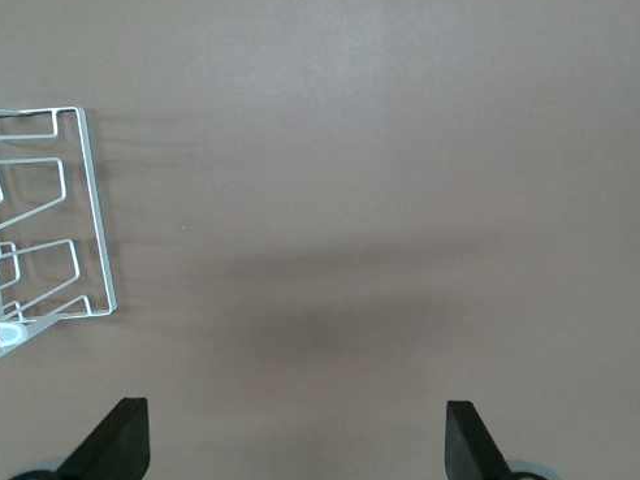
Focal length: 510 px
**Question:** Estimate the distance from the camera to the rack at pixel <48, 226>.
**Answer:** about 56.1 centimeters

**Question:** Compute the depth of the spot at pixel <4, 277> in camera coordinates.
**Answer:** about 57.3 centimeters

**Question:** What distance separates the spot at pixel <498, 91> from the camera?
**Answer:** about 51.4 centimeters

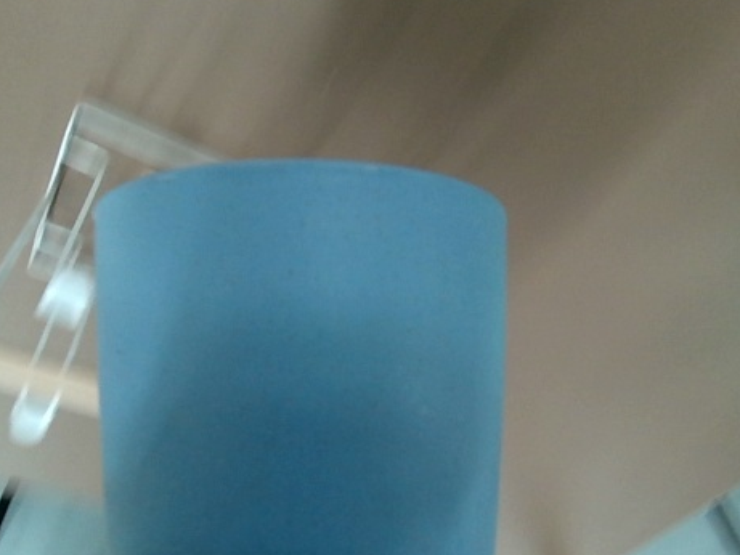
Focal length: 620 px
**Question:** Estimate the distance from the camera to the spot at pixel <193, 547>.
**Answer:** about 9.2 centimeters

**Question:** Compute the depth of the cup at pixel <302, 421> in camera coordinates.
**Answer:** about 8.8 centimeters

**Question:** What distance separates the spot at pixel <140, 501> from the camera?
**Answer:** about 9.7 centimeters

